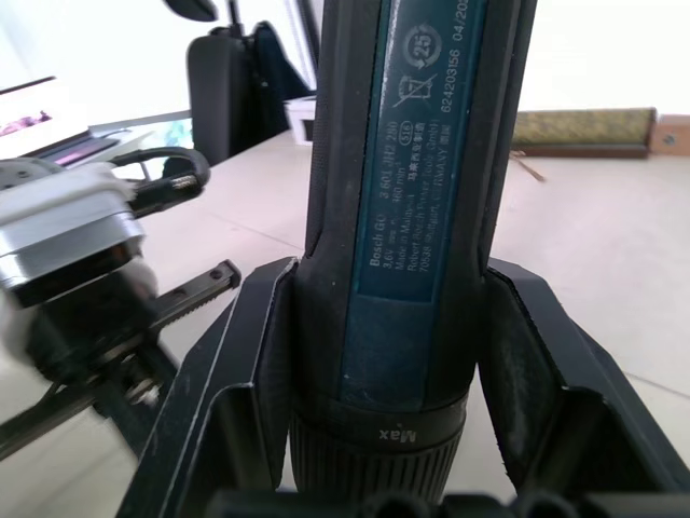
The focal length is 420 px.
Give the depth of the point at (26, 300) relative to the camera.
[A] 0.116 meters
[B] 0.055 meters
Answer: [A] 0.116 meters
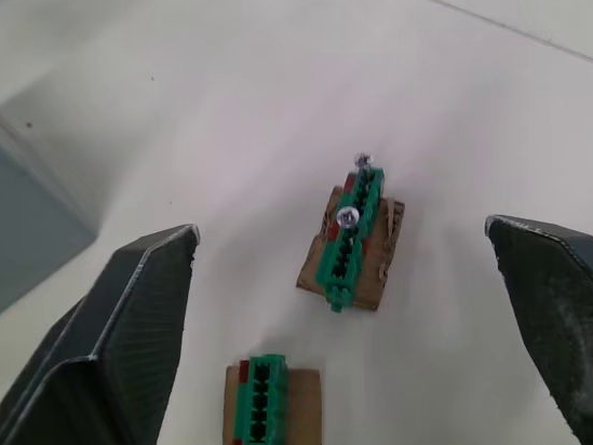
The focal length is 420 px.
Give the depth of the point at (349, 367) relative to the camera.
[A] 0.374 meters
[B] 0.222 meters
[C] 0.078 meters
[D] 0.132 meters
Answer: [D] 0.132 meters
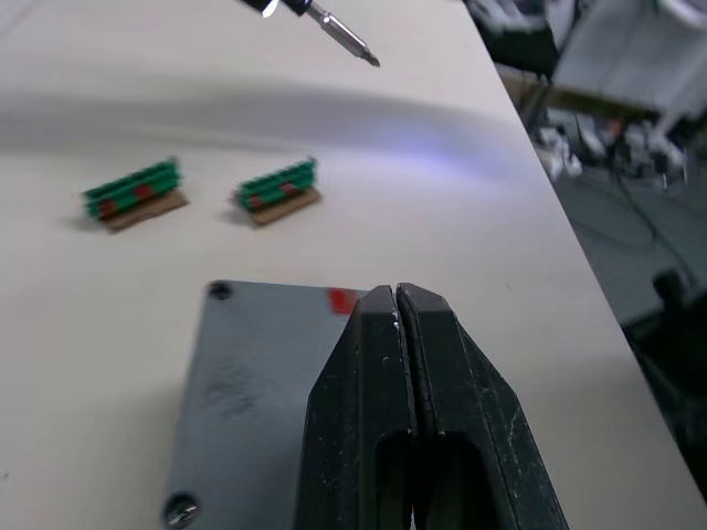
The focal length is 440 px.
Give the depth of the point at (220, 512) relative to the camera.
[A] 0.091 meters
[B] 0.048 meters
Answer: [A] 0.091 meters
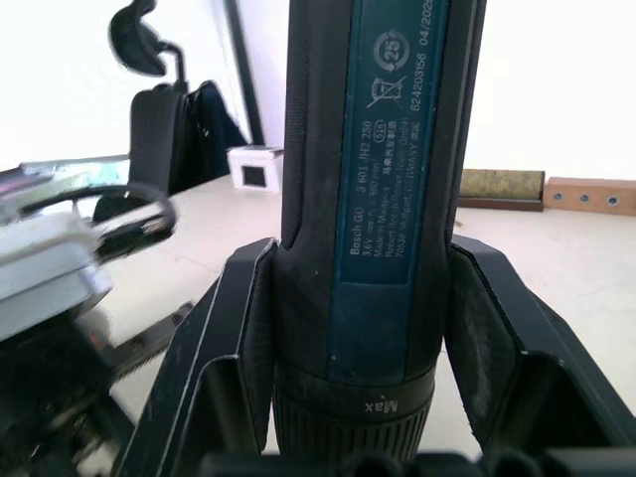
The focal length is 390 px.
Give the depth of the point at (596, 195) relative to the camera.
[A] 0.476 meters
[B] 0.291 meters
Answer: [A] 0.476 meters
